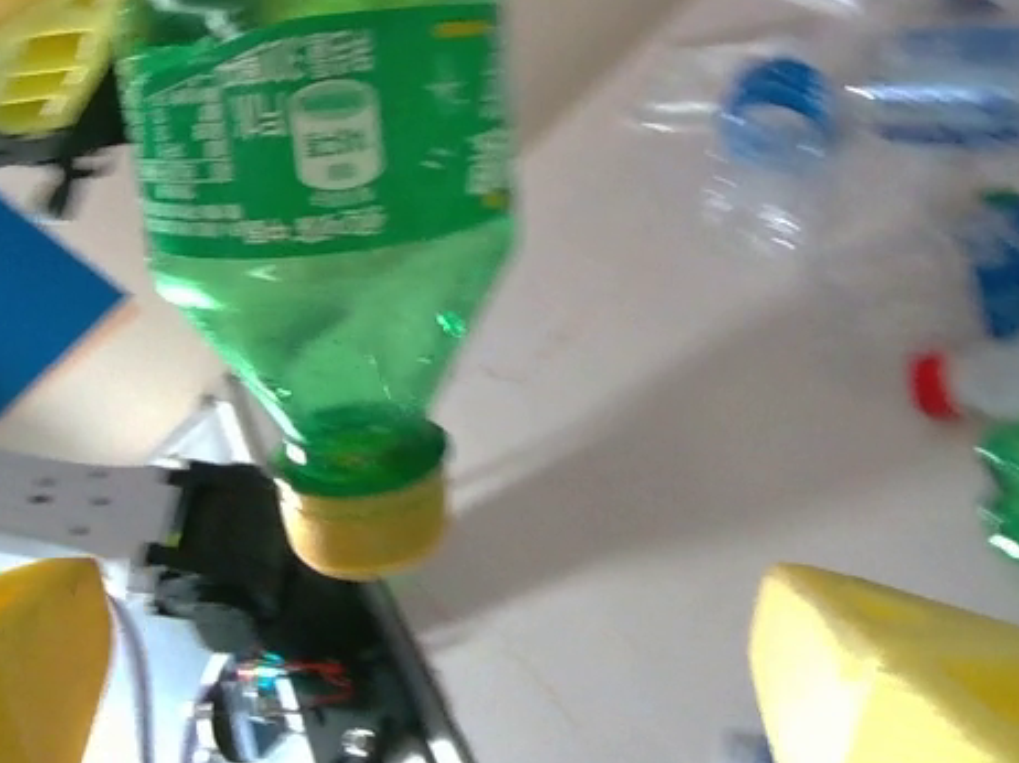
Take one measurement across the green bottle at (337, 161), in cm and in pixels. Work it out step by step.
Real size: about 5.4 cm
Edges: (142, 177), (509, 148)
Apparent size = sqrt((509 - 142)^2 + (177 - 148)^2) = 368 px
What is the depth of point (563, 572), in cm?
48.3
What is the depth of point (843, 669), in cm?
7.4
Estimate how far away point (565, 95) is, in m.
0.814
